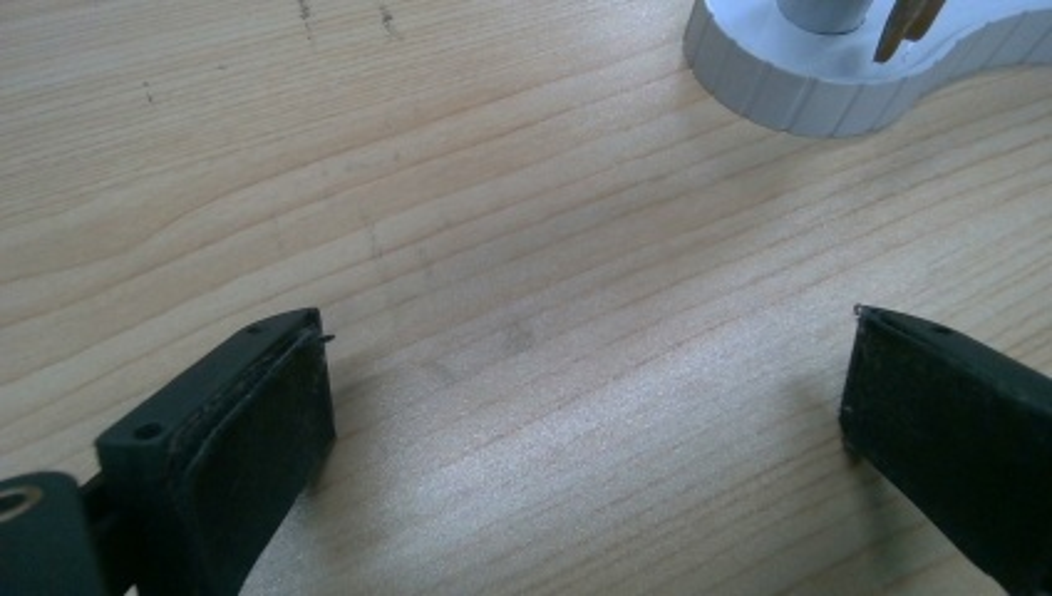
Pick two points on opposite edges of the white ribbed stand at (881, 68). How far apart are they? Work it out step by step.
Real size ≈ 7.5 cm
Endpoints: (693, 68), (991, 68)
Apparent size = 991 - 693 = 298 px
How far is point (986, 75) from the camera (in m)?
0.132
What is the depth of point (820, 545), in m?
0.086
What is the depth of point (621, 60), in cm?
13.7
